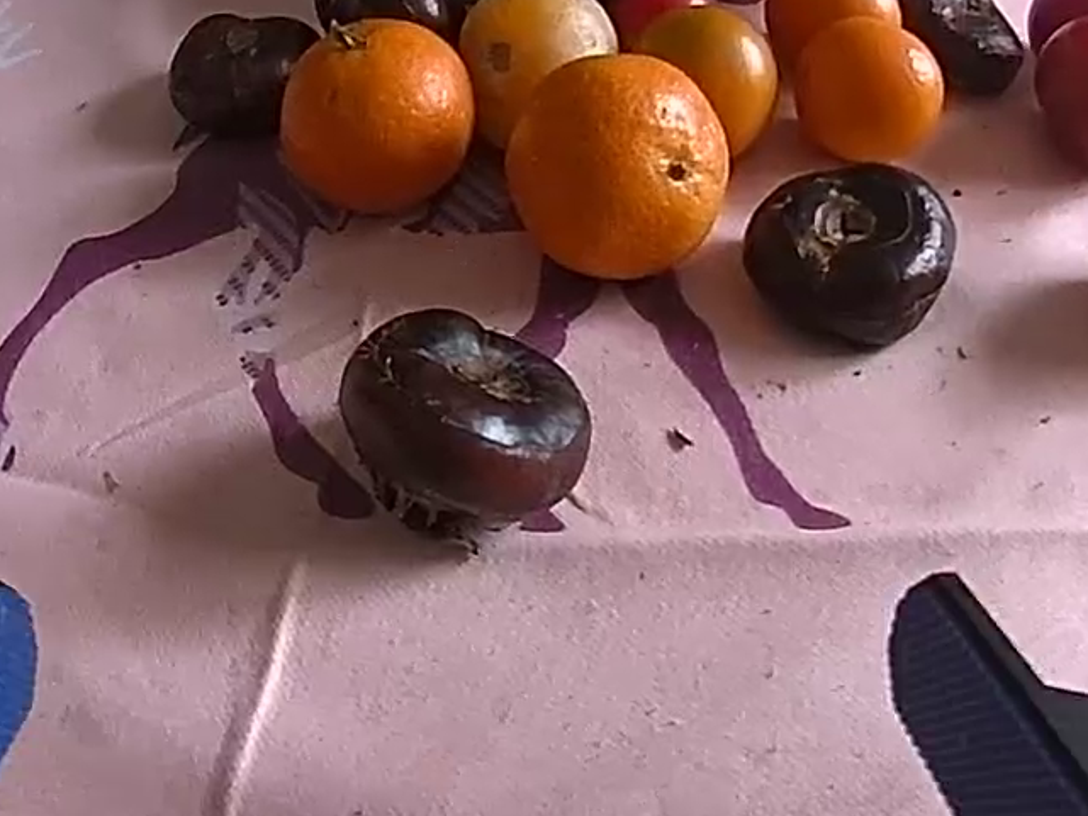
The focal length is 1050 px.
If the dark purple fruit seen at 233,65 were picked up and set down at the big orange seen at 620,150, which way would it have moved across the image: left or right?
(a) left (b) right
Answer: (b)
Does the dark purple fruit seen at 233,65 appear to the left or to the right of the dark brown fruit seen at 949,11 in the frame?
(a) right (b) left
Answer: (b)
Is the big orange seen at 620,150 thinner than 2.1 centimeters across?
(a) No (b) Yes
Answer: (a)
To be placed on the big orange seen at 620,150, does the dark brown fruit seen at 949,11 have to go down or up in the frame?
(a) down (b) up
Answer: (a)
